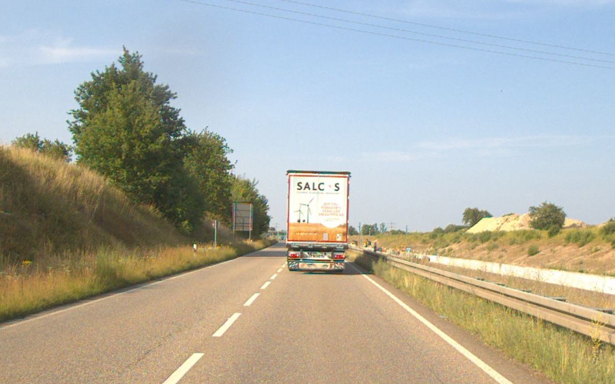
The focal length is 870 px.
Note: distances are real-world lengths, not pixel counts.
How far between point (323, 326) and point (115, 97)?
48561 millimetres

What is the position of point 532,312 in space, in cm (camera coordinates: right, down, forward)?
(285, 146, 1094)

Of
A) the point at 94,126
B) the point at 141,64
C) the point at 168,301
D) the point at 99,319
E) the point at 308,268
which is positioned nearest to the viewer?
the point at 99,319

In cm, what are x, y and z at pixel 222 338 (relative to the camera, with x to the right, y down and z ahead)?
(-131, 214, 1332)

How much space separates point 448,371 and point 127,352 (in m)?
4.30

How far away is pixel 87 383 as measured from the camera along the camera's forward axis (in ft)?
30.1

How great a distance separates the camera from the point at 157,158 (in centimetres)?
6121

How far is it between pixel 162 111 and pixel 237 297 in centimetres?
4120

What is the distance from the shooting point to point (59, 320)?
648 inches

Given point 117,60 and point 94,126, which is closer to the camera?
point 94,126

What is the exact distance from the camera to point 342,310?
61.8 feet

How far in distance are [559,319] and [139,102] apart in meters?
57.6

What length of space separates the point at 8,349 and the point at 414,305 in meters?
10.6

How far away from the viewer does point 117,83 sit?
6659 centimetres

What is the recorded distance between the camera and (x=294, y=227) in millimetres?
34770

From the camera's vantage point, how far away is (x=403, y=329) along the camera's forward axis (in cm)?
1491

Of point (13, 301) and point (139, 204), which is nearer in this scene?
point (13, 301)

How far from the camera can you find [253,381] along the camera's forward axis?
9.44 metres

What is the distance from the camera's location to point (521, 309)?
13033 millimetres

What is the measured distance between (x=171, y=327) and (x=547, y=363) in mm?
7265

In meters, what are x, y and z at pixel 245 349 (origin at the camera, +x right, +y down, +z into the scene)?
(-0.85, 2.09, 12.07)

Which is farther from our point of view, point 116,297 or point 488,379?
point 116,297

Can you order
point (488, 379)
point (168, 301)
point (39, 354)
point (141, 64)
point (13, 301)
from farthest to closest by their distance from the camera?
1. point (141, 64)
2. point (168, 301)
3. point (13, 301)
4. point (39, 354)
5. point (488, 379)
